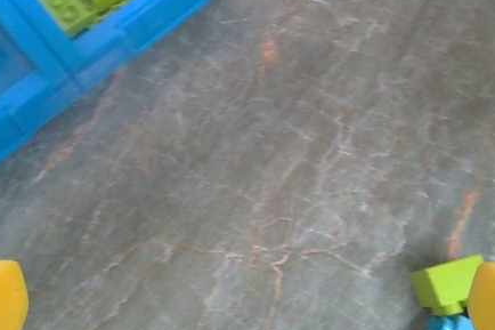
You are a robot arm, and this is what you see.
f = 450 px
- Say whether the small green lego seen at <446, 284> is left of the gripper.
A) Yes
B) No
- B) No
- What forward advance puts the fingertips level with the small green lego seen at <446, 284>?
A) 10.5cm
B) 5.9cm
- A) 10.5cm
